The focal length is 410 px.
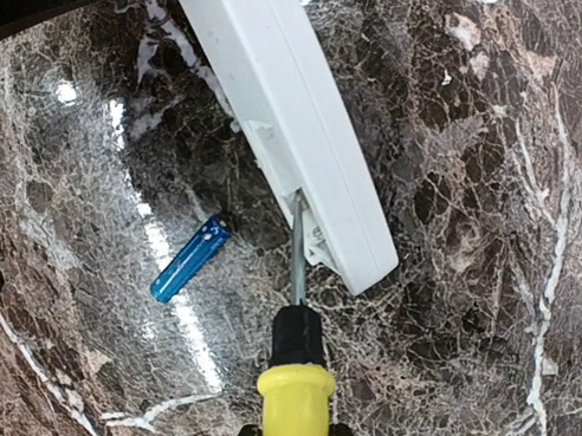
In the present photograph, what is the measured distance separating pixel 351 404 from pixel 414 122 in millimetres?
124

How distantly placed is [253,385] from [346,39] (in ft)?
0.496

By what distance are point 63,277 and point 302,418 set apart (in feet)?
0.476

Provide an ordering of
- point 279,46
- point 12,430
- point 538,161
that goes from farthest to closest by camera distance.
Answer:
point 12,430 → point 538,161 → point 279,46

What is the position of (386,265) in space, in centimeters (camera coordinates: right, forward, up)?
(3.0, 12.3, -1.5)

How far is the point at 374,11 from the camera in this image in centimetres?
14.3

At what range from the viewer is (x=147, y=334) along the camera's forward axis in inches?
6.76

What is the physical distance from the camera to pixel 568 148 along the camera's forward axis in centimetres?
14.3

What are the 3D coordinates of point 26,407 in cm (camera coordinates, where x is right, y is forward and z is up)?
(-15.9, 18.8, -11.1)

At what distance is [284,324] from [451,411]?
0.118m

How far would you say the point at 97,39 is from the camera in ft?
0.506

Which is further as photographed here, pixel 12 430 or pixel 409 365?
pixel 12 430

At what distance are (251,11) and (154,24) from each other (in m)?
0.088

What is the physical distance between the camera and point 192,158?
158mm

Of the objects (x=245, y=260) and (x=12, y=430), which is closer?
(x=245, y=260)

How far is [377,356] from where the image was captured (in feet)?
0.536

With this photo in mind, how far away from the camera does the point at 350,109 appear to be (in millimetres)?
150

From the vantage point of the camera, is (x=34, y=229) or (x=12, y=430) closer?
(x=34, y=229)

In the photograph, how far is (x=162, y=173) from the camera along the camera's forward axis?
6.30 inches

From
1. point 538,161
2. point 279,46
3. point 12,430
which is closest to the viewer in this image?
point 279,46

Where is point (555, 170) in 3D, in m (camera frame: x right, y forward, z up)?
(0.111, 0.145, 0.021)

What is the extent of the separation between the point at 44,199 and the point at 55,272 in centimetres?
3.6

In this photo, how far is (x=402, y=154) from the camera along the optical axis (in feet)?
0.494
